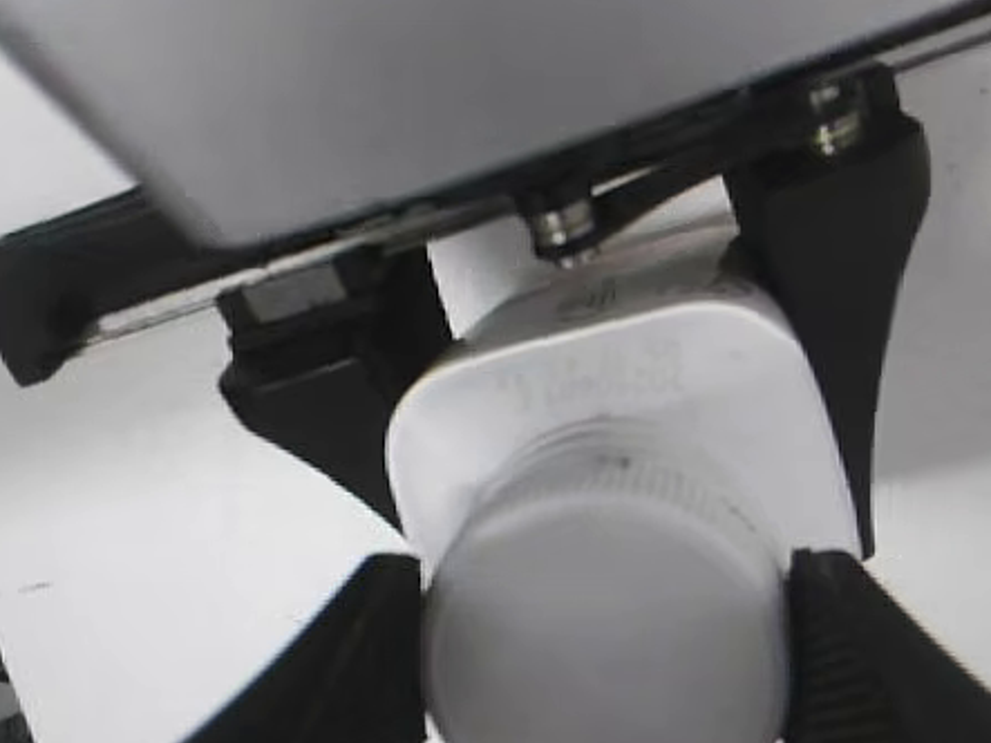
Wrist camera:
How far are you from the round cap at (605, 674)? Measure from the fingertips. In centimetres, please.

0.9 centimetres

